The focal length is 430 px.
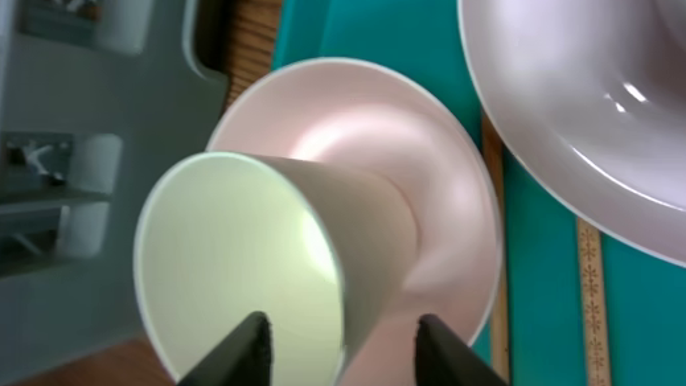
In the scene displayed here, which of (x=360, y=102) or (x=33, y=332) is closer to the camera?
(x=360, y=102)

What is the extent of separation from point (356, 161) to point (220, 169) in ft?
0.229

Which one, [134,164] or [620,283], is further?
[134,164]

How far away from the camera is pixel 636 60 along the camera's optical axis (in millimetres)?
140

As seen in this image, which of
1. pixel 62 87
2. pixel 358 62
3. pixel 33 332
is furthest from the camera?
pixel 33 332

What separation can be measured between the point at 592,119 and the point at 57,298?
22.8cm

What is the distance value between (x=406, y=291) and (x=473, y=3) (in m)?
0.114

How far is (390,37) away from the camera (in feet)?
0.593

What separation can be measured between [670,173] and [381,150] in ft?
0.326

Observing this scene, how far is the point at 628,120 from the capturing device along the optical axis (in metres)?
0.143

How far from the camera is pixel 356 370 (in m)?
0.163

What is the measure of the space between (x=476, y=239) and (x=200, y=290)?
0.099 metres

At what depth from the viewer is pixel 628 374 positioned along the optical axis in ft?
0.513

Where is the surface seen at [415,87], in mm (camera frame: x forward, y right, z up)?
(129, 22, 32)

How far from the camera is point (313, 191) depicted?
0.112m

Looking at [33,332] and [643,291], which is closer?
[643,291]

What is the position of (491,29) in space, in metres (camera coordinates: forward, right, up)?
(0.150, 0.053, 0.058)

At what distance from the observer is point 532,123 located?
0.150 meters

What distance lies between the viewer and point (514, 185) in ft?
0.544

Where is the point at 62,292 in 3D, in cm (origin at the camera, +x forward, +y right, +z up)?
(19.0, -12.4, -4.4)

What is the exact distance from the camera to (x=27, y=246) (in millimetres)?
173

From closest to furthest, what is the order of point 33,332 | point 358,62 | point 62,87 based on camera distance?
point 358,62 → point 62,87 → point 33,332

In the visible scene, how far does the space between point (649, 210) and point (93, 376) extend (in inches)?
13.24
